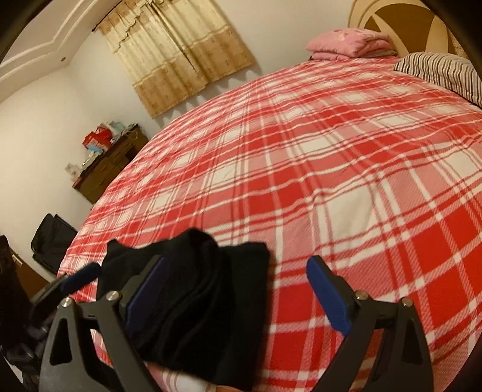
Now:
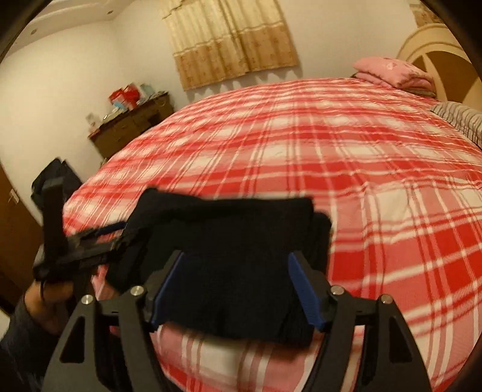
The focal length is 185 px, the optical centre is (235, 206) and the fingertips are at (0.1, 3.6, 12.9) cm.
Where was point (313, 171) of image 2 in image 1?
[259, 189]
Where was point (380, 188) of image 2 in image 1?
[335, 191]
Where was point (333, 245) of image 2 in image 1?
[278, 279]
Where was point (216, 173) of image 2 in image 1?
[173, 210]
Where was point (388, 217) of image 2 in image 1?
[344, 232]
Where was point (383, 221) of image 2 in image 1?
[336, 240]
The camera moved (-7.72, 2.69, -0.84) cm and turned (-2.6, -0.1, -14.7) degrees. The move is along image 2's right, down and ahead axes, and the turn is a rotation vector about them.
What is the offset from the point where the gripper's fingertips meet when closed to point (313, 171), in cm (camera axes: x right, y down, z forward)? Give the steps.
In image 1: (259, 189)
Lens distortion: too large to triangulate
Estimated depth ≈ 25.8 cm
Right of the camera ≈ 11.8 cm
Down from the camera ≈ -5.3 cm
Offset = (right, down, depth) - fingertips = (11.8, -5.3, 25.8) - (0.1, 3.6, 12.9) = (11.7, -8.9, 12.9) cm
Would the fingertips close on that exact spot? no
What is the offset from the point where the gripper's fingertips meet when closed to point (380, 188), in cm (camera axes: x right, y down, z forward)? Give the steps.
In image 1: (335, 191)
Lens distortion: too large to triangulate
Estimated depth ≈ 17.7 cm
Right of the camera ≈ 18.0 cm
Down from the camera ≈ -2.3 cm
Offset = (right, down, depth) - fingertips = (18.0, -2.3, 17.7) - (0.1, 3.6, 12.9) = (17.9, -5.9, 4.8) cm
Would the fingertips close on that exact spot? no
